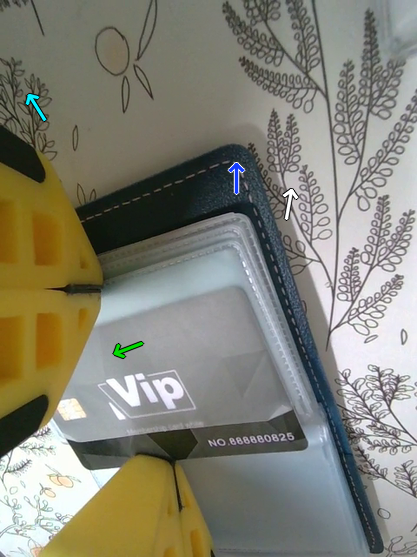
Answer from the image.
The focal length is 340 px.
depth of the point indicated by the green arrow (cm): 10.0
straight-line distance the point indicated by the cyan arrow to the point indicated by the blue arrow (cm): 5.3
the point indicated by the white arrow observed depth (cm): 7.7
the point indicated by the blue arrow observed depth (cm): 7.3
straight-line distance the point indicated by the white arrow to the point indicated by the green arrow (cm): 6.6
